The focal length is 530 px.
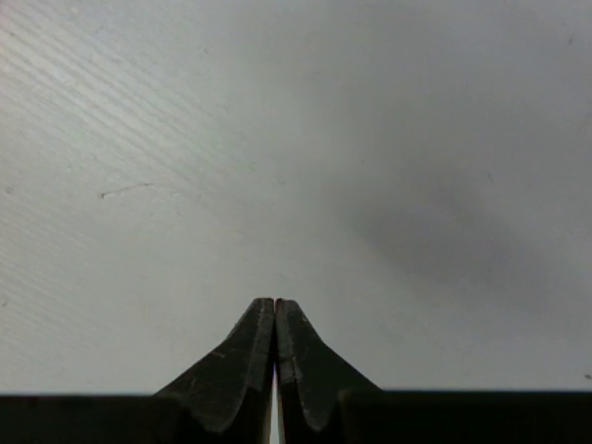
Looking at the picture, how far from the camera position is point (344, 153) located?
19.3 centimetres

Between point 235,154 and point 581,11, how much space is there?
12.4 cm

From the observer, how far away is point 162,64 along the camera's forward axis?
0.179m

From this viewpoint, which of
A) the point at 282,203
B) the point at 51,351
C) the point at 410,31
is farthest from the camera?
the point at 51,351

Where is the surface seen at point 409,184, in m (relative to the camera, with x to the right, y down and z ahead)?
(0.041, -0.014, 0.198)

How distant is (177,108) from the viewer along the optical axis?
18.5cm

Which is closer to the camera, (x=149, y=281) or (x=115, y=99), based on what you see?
(x=115, y=99)

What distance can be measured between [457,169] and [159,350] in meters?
0.141

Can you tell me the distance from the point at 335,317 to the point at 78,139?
12.1 cm

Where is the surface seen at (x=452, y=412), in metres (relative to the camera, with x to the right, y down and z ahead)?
(0.010, 0.012, 0.033)

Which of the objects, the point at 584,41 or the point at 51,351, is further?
the point at 51,351

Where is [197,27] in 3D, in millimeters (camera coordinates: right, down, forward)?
(-32, -64, 175)

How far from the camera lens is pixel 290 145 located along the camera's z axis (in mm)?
191

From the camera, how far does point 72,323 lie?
218mm

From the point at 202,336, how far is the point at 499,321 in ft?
0.406

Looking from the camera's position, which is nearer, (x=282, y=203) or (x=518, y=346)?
(x=282, y=203)

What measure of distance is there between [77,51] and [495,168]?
152 mm

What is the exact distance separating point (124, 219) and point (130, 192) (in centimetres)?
1.1

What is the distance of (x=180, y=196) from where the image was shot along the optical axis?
198 mm

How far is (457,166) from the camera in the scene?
19.5 cm

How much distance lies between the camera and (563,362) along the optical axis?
0.231m

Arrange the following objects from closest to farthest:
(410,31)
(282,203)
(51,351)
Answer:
(410,31), (282,203), (51,351)

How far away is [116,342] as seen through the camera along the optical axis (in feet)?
0.730
